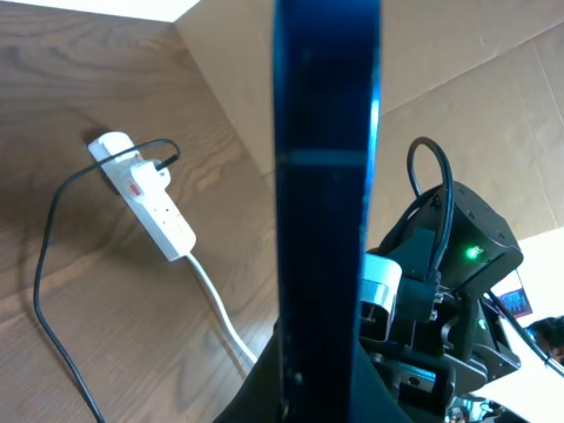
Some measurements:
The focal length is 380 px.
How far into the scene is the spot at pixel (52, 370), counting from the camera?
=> 40.6 centimeters
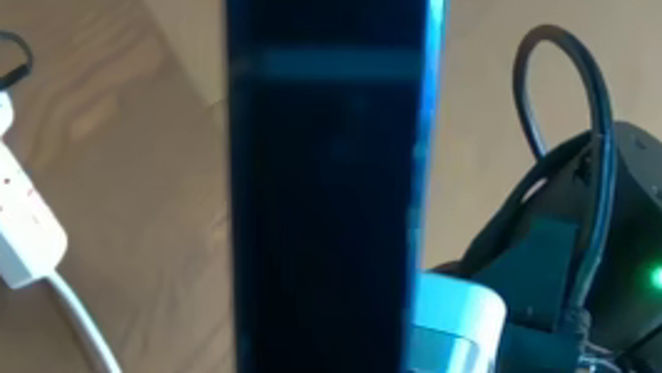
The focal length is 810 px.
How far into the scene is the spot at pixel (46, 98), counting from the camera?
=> 70.5 centimeters
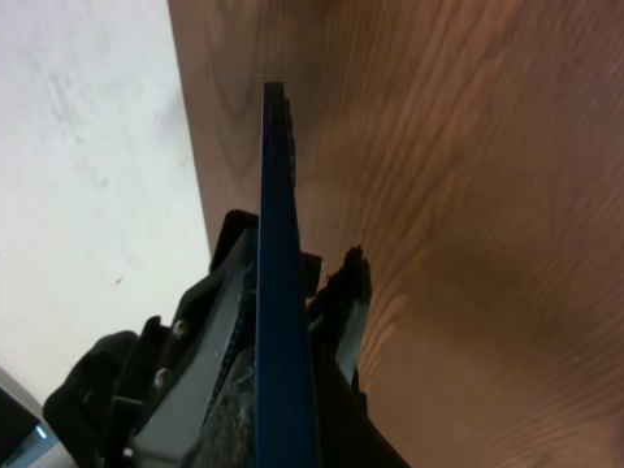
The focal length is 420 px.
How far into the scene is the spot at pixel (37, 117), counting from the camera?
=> 38.8 centimeters
